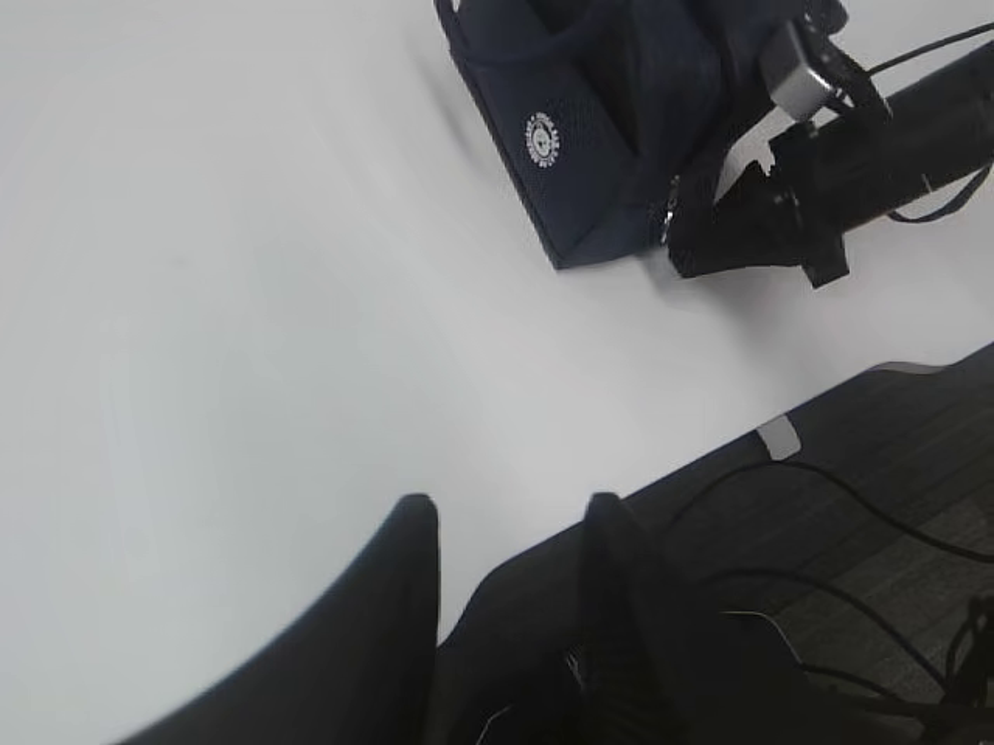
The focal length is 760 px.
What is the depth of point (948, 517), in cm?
128.8
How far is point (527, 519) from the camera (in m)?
0.48
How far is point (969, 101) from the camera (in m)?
0.36
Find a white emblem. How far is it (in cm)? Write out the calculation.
Position in the image: (542, 135)
Edge pixels: (542, 112), (542, 168)
Span in the image = 168 - 112 = 56 px
True span ≈ 3.7 cm
Distance from the camera = focal length * true span / span in the image = 760 * 3.7 / 56 = 50.2 cm
